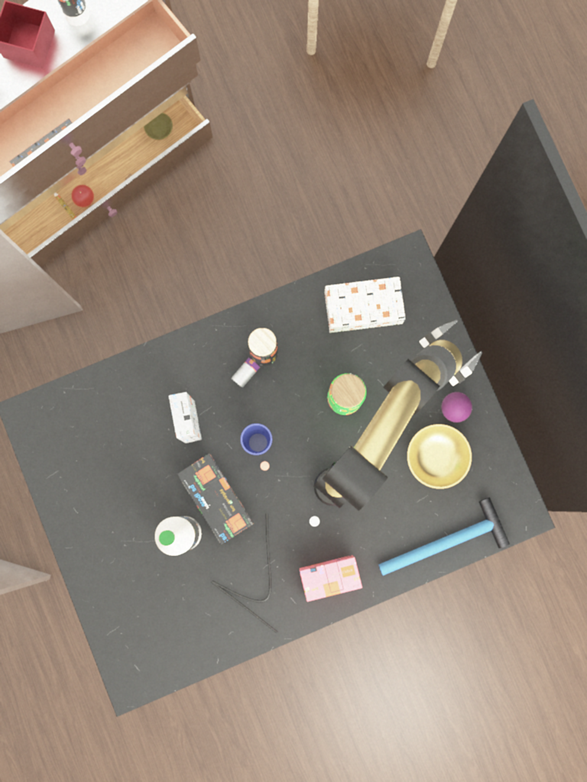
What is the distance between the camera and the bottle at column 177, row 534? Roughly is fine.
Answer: Around 6 feet.
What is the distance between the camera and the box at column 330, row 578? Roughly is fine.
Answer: Around 7 feet.
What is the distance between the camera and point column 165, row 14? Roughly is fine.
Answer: Around 8 feet.
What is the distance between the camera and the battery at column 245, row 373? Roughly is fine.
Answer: Around 7 feet.
